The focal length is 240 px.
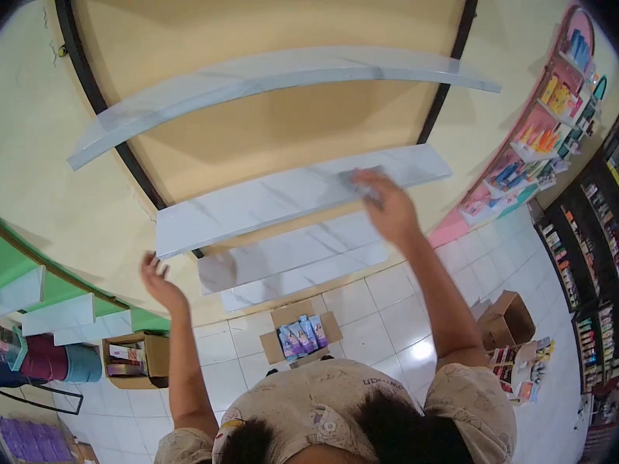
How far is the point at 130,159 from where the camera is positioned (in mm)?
289

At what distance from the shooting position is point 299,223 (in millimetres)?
627

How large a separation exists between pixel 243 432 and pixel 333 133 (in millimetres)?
479

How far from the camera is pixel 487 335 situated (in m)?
1.064

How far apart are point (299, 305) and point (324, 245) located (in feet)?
2.175

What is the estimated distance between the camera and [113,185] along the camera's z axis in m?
0.304

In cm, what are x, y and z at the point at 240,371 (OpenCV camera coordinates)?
(-39.1, 79.5, 114.6)

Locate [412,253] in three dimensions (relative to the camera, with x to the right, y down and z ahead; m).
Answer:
(0.160, 0.033, 0.346)

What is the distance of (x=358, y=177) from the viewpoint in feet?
1.280

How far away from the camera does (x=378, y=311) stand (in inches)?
54.16

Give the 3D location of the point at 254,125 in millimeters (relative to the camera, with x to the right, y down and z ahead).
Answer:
(-88, -173, 352)

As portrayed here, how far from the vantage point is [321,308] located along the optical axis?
121.8cm

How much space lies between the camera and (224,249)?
0.599 metres

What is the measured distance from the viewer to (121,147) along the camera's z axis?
10.24 inches

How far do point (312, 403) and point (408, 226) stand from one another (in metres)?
0.284
